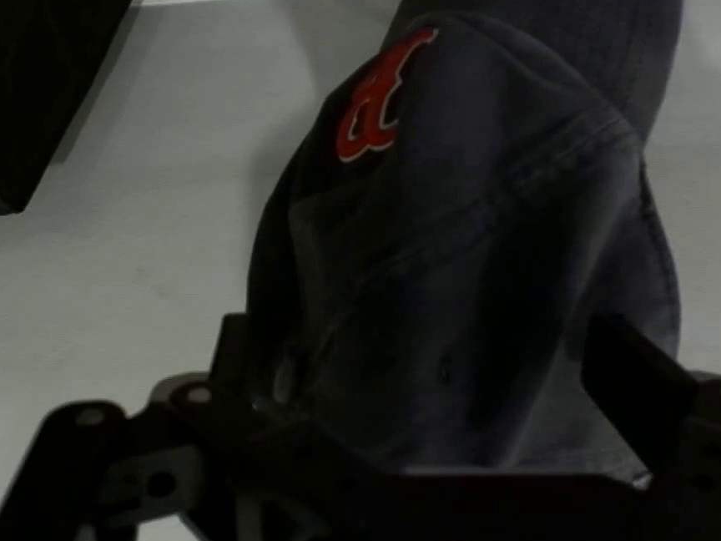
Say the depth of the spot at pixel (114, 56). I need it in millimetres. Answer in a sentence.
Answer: The spot at pixel (114, 56) is at a depth of 1041 mm.
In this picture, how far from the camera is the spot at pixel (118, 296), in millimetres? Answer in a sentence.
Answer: By my estimate, the spot at pixel (118, 296) is 756 mm from the camera.
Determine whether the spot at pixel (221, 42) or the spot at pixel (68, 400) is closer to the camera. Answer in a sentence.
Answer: Of the spot at pixel (221, 42) and the spot at pixel (68, 400), the one in front from the camera's view is the spot at pixel (68, 400).
